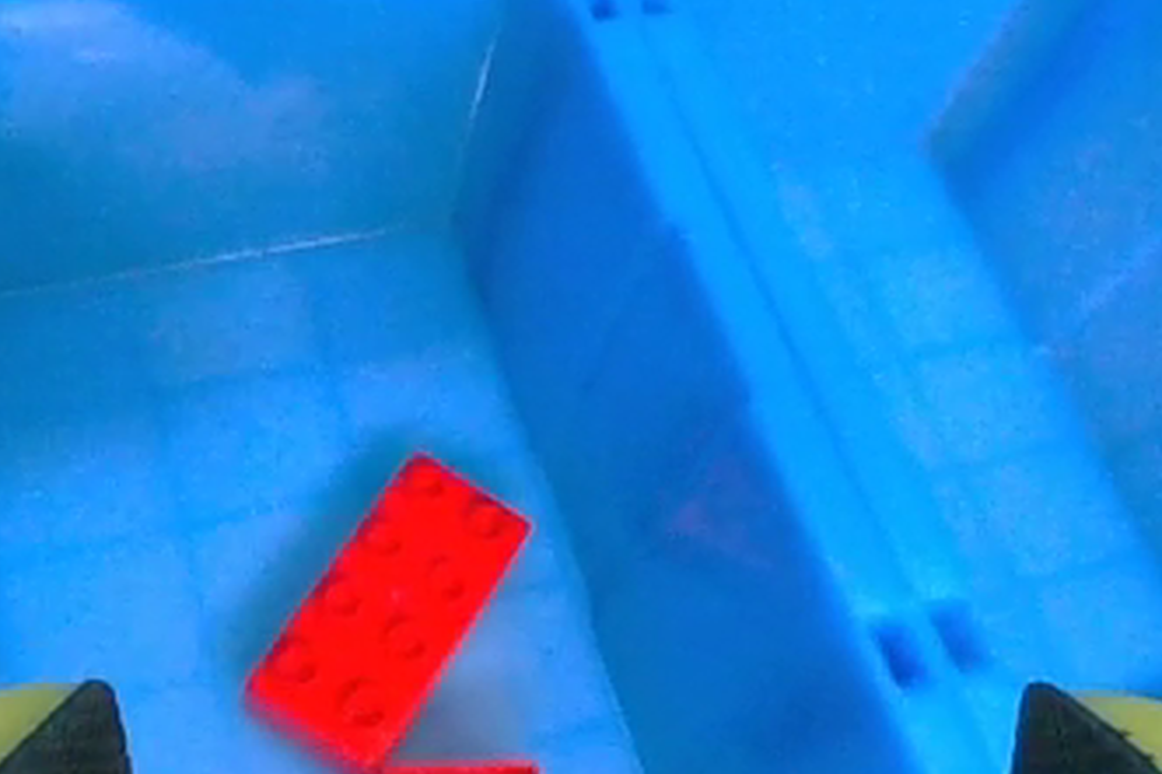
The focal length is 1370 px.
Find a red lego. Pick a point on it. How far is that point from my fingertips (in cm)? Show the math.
Where the fingertips would meet: at (571, 761), depth ≈ 9.3 cm
Red lego: at (379, 628), depth ≈ 28.2 cm
Ahead = object depth - fingertip depth = 28.2 - 9.3 = 18.9 cm
Right of the fingertips ≈ -3.7 cm
Down from the fingertips ≈ 4.2 cm
Straight-line distance = sqrt(ahead^2 + right^2 + down^2) = sqrt(18.9^2 + (-3.7)^2 + 4.2^2) = 19.7 cm
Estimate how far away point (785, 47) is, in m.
0.348
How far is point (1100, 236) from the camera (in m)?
0.356
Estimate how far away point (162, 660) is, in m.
0.289
